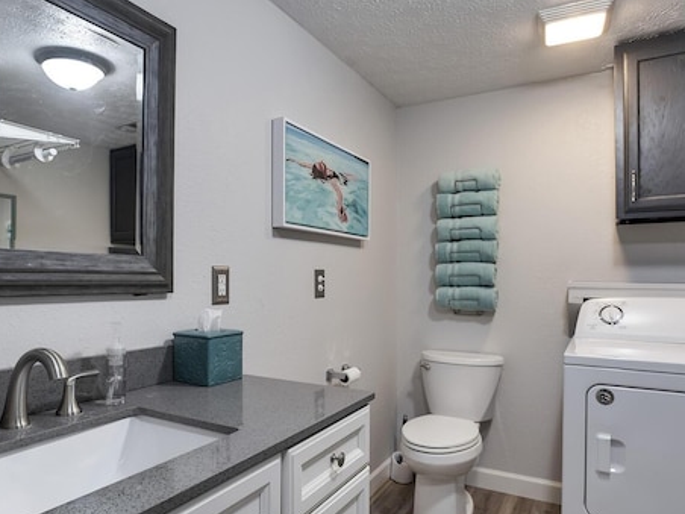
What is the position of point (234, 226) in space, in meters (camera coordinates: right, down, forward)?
(-0.37, -0.10, 1.61)

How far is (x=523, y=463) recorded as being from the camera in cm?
260

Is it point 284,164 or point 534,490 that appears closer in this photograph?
point 284,164

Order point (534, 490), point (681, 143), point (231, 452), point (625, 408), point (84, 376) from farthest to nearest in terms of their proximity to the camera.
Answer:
point (534, 490)
point (681, 143)
point (625, 408)
point (84, 376)
point (231, 452)

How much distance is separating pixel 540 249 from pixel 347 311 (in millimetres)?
1118

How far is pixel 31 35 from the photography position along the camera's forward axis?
3.47ft

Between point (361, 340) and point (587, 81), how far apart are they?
5.81 ft

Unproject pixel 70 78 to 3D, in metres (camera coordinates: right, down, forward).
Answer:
(-0.67, -0.44, 1.15)

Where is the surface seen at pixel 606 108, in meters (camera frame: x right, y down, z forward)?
(1.33, -0.75, 2.47)

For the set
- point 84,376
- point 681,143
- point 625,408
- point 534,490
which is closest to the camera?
point 84,376

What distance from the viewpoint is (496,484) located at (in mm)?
2626

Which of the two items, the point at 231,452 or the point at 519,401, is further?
the point at 519,401

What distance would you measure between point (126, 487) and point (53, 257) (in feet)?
2.00

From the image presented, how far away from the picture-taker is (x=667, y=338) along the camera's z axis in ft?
6.61

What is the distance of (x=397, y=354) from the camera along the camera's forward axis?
292cm

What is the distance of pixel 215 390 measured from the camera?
128 cm

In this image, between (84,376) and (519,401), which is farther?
(519,401)

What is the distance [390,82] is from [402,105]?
1.19ft

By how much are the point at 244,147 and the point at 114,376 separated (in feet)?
2.93

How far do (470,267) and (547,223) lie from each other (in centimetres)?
47

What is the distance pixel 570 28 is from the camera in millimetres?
2005

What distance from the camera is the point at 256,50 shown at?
175 centimetres

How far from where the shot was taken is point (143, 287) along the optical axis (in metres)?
1.26
